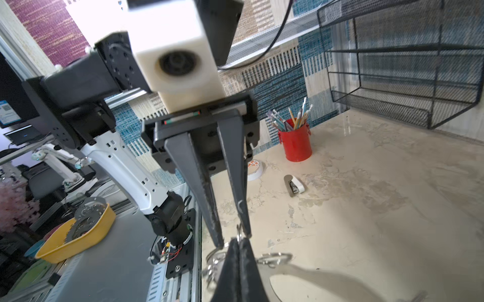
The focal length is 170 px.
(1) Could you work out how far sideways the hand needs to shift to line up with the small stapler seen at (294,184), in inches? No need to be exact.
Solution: Looks like 6 inches to the right.
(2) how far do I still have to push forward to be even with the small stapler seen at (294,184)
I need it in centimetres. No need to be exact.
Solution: I'd say 33 centimetres.
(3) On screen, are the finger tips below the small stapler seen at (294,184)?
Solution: Yes.
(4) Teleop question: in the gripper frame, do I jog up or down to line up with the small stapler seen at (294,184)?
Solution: Shift down.
